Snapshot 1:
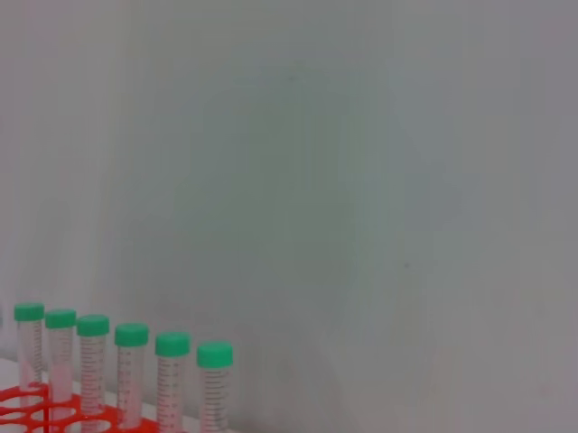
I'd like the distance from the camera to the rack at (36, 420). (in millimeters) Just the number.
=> 354
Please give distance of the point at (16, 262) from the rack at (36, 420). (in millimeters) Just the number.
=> 308
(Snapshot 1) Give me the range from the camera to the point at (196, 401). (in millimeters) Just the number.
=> 481
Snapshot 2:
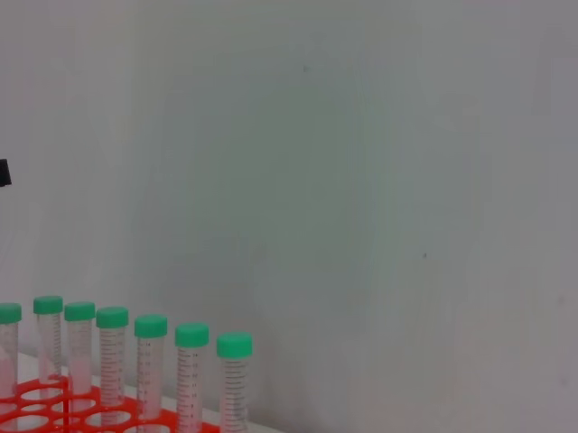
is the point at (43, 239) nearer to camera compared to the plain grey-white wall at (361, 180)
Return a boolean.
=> false
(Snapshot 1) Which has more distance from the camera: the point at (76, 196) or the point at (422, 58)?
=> point at (76, 196)
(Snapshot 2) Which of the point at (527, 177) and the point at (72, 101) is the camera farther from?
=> point at (72, 101)
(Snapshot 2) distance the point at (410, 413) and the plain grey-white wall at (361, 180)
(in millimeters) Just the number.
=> 176
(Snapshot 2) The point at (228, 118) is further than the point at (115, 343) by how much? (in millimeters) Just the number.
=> 133
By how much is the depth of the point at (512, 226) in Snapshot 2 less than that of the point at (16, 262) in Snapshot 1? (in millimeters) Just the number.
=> 244
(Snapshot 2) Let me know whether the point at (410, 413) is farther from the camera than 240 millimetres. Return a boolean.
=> true
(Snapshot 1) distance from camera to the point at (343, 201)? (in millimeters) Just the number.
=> 427
